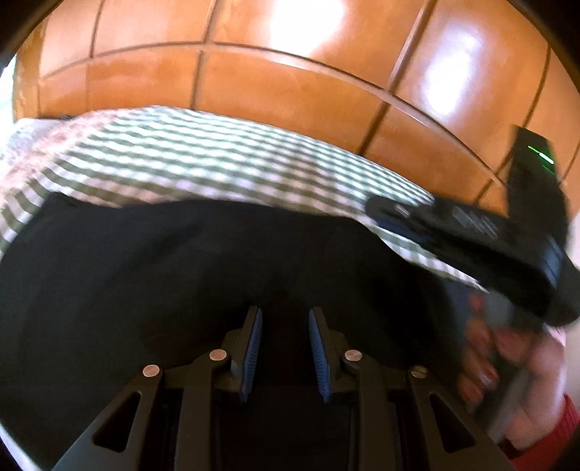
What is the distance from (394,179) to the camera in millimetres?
373

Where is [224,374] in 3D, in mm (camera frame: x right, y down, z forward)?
(-21, 43, 68)

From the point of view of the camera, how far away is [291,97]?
0.370 metres

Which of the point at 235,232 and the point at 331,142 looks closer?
the point at 235,232

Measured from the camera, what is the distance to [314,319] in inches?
4.19

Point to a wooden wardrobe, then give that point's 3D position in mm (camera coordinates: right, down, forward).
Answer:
(290, 83), at (12, -331, 349)

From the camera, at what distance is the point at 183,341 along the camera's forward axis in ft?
0.329

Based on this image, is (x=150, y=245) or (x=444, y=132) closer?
(x=150, y=245)

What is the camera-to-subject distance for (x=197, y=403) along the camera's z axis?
0.166ft

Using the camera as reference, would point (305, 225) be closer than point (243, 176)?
Yes

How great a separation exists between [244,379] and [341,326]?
8.0cm

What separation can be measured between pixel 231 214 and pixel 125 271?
0.279ft

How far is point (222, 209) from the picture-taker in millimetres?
159

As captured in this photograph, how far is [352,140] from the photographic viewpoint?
422mm

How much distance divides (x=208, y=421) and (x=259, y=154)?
30.5 centimetres

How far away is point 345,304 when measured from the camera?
5.51 inches

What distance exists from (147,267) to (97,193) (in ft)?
0.477

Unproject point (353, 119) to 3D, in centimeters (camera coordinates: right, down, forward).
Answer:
(14.2, -27.5, 38.7)
